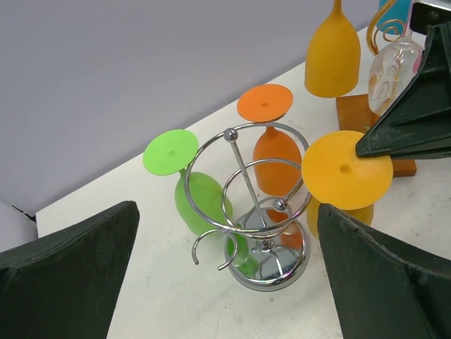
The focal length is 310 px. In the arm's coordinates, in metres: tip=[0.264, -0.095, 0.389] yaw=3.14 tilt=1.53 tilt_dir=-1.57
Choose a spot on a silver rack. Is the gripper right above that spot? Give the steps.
Silver rack: at (266, 268)
Going straight down, the gripper lands at: (288, 337)
Offset right in the image: about -0.026 m
Offset up in the image: about 0.102 m
Image right, in the arm's axes = (cos(yaw), sin(yaw)) = (cos(3.14), sin(3.14)) = (-1.000, 0.002)
Image up, in the arm's axes = (-sin(yaw), cos(yaw)) = (-0.002, -1.000)
Move = offset right * image right + offset up * image up = -0.026 * (-1.000, 0.002) + 0.102 * (-0.002, -1.000) = (0.026, -0.102) m
New position = tip + move = (0.264, -0.095) + (0.026, -0.102) = (0.290, -0.197) m
Distance to move = sqrt(0.026^2 + (-0.102)^2) = 0.105 m
Lined up (within 0.02 m)? 0.105 >= 0.02, so no
